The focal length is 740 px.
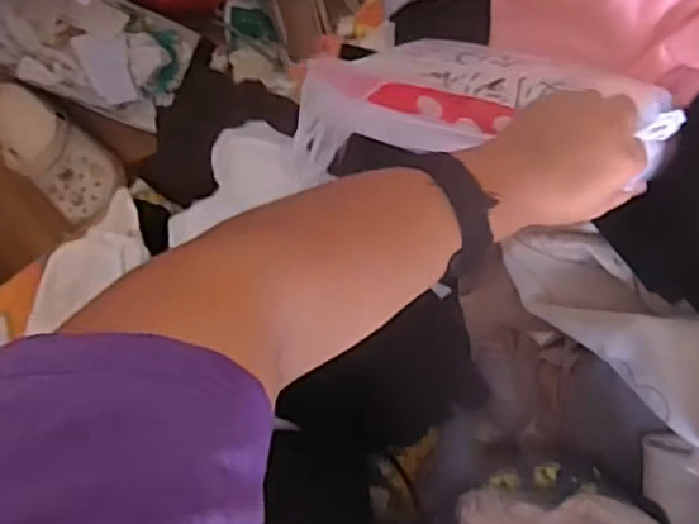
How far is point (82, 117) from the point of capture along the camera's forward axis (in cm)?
118.4

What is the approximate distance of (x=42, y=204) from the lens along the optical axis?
117.4 centimetres

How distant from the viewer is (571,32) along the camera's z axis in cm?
57.0

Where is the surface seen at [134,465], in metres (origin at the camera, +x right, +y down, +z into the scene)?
(-0.048, 0.049, 0.200)

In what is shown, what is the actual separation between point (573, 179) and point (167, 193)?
1.507 ft

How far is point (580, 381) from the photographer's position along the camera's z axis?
623 mm

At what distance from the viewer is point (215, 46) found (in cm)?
114.4

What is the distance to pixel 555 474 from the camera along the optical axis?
61.6 cm

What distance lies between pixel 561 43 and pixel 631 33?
0.193 ft

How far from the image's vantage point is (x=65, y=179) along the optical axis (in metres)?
1.176

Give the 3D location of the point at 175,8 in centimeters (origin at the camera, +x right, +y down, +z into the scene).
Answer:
(-23.4, -37.3, 115.0)

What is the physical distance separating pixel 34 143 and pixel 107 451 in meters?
1.068

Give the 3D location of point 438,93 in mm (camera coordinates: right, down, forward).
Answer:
(66, -119, 512)

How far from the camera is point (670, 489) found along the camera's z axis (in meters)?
0.585

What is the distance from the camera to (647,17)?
0.534 meters
